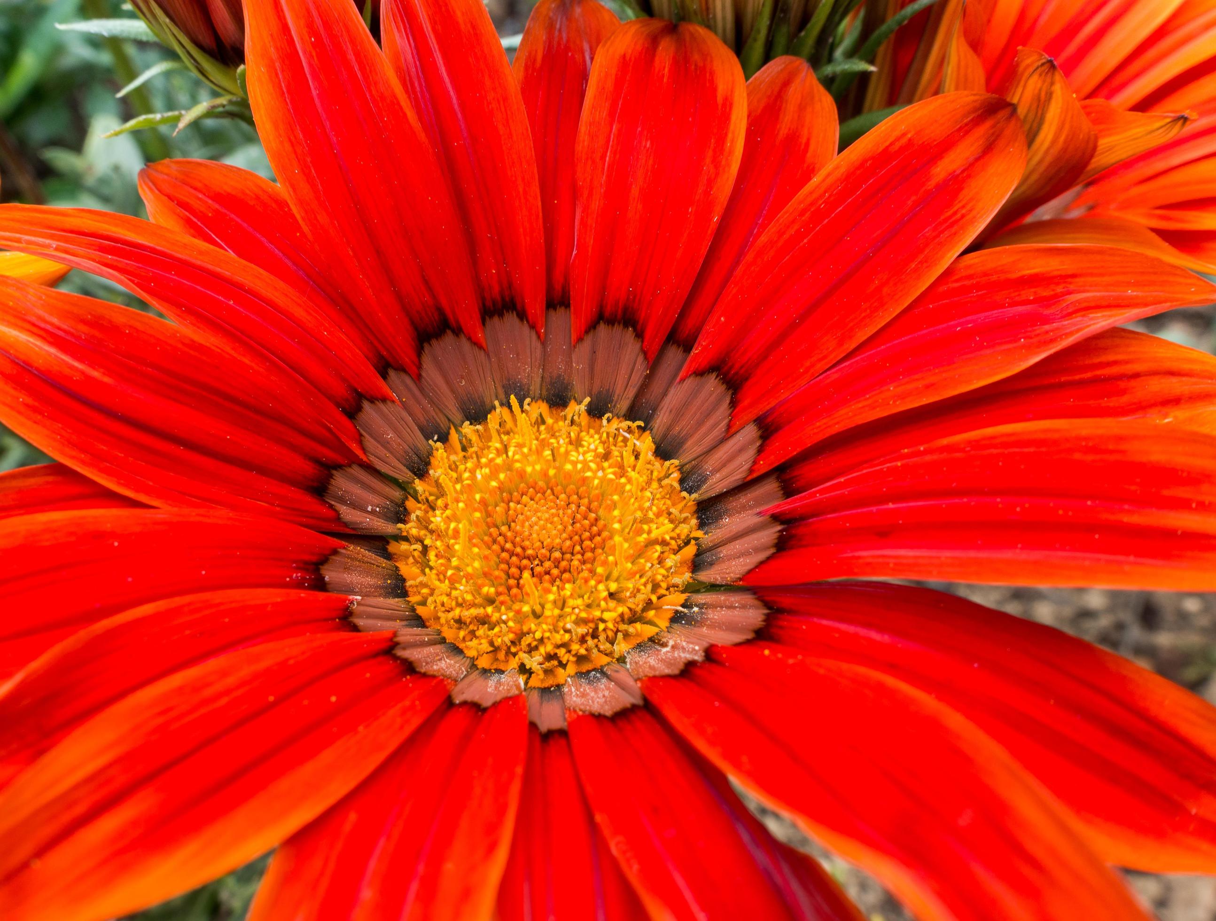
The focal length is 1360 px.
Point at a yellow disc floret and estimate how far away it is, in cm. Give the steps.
Position in the image: (546, 540)
Edge pixels: (395, 560), (695, 521)
Size in pixels = sqrt((695 - 395)^2 + (560 - 521)^2) = 303 px
Real size ≈ 2.2 cm
Distance = focal length * real size / size in pixels = 1360 * 2.2 / 303 = 9.9 cm
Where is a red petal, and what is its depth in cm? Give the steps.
Position in the image: (860, 244)
Edge pixels: (685, 372), (1008, 105)
Size in pixels = sqrt((1008 - 685)^2 + (372 - 105)^2) = 419 px
Real size ≈ 2.7 cm
Distance = focal length * real size / size in pixels = 1360 * 2.7 / 419 = 8.8 cm
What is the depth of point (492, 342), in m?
0.102
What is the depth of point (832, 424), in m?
0.089
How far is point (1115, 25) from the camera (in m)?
0.095
